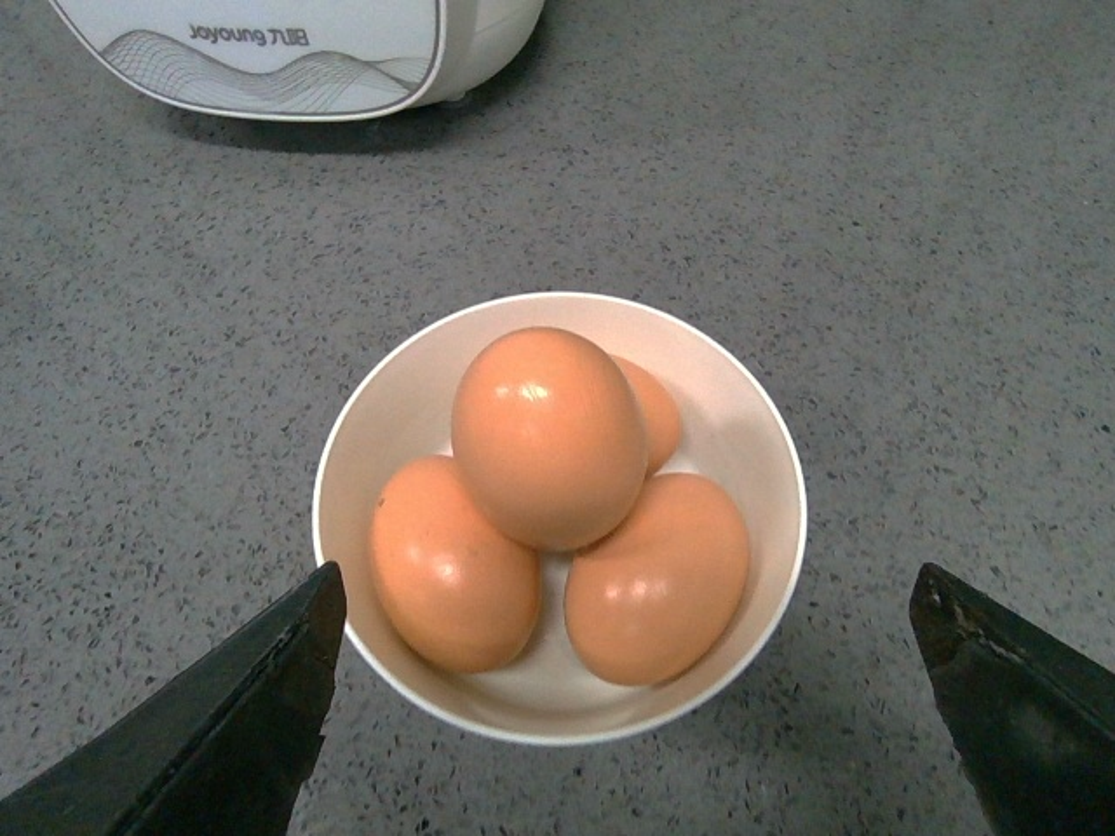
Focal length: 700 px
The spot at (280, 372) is 0 inches above the counter.
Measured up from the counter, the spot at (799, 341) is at 0 inches.
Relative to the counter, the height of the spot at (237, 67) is 2 inches.
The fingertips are 4 inches off the counter.
